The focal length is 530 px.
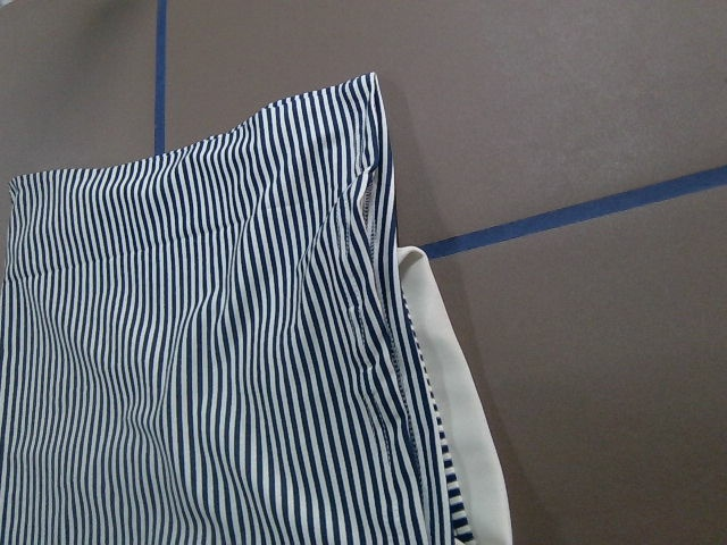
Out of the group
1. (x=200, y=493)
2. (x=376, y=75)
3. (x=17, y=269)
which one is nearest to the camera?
(x=200, y=493)

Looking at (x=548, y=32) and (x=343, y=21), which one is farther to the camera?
(x=343, y=21)

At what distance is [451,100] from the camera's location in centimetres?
32.9

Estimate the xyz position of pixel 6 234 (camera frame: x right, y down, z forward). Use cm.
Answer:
(-30.2, -3.1, 44.1)

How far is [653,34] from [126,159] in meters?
0.376

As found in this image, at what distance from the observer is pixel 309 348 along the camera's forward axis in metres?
0.295

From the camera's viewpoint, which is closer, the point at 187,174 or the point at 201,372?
the point at 201,372

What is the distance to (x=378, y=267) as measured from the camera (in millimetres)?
288

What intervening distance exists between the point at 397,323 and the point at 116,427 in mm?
198

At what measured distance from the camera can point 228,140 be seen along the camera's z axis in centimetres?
37.4

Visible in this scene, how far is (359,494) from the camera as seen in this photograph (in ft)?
0.874

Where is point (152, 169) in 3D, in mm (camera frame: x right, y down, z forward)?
(-158, -75, 391)

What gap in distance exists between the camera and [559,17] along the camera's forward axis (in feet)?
1.052

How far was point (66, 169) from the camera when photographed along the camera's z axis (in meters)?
0.418

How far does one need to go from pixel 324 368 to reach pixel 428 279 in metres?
0.075

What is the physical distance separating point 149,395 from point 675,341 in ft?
0.962

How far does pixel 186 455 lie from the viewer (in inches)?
11.88

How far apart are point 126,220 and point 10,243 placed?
0.421 ft

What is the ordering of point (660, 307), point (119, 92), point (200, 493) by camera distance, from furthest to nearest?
point (119, 92)
point (200, 493)
point (660, 307)

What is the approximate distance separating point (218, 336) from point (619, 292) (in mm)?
227

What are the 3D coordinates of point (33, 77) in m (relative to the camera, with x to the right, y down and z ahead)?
(-0.316, -0.184, 0.498)

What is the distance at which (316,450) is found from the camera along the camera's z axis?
279 mm

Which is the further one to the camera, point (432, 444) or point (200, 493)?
point (200, 493)
